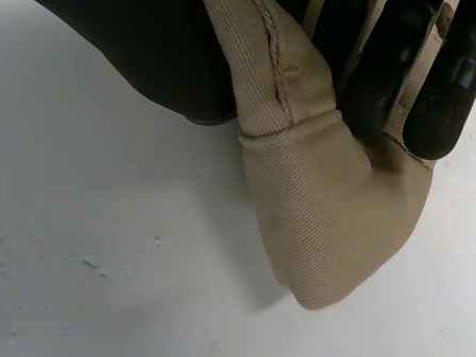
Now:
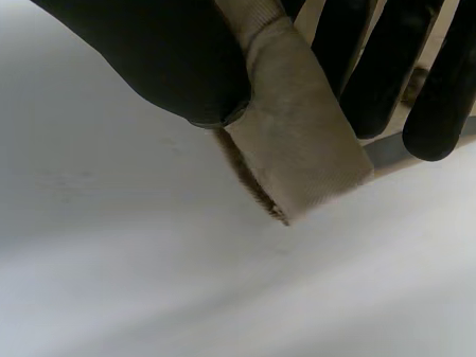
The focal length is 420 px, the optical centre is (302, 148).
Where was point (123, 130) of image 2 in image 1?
[21, 256]
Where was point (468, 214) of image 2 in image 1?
out of view
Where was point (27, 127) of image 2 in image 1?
out of view
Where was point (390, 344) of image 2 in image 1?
out of view
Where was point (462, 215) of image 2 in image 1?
[473, 293]
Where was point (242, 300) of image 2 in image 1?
out of view
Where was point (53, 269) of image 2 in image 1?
out of view
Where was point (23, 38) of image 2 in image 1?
out of view
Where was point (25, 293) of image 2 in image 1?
out of view
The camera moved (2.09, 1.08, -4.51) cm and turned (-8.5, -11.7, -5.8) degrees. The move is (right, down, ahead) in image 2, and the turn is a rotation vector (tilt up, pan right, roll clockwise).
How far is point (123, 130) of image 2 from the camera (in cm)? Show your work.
Match in image 1: (21, 256)
Lens distortion: small
Without the rotation = (21, 256) rotated by (8.5, 11.7, 5.8) degrees = (131, 163)
Shift in y = 163 - 130 = 33 px
Pixels from centre = 163 - 148 = 15 px
Depth = (focal length * move down - pixels from centre * move ahead) / shift = (420 * 1.08 - 15 * (-4.51)) / 33 = (453.6 - (-67.65)) / 33 = 521.25 / 33 = 15.8 cm
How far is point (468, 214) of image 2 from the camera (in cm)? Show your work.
Match in image 1: out of view, so can't triangulate
Estimated depth ≈ 21.2 cm
